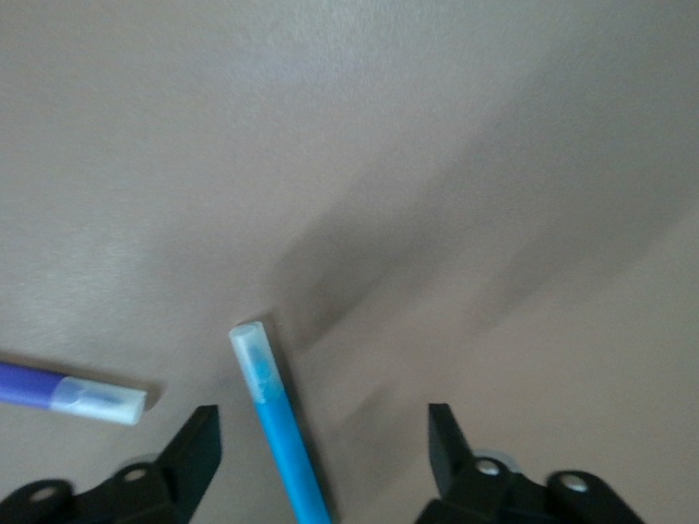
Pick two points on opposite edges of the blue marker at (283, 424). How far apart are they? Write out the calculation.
Real size: about 1.4 cm
Edges: (265, 431), (295, 420)
Apparent size = sqrt((295 - 265)^2 + (431 - 420)^2) = 32 px
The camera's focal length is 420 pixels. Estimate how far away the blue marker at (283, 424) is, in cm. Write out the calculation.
Depth = focal length * real size / apparent size = 420 * 1.4 / 32 = 18.4 cm
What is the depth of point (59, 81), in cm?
16.1
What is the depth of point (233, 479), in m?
0.22
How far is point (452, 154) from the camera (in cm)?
18.0
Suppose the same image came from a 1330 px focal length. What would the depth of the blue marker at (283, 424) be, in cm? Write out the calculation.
Depth = focal length * real size / apparent size = 1330 * 1.4 / 32 = 58.2 cm
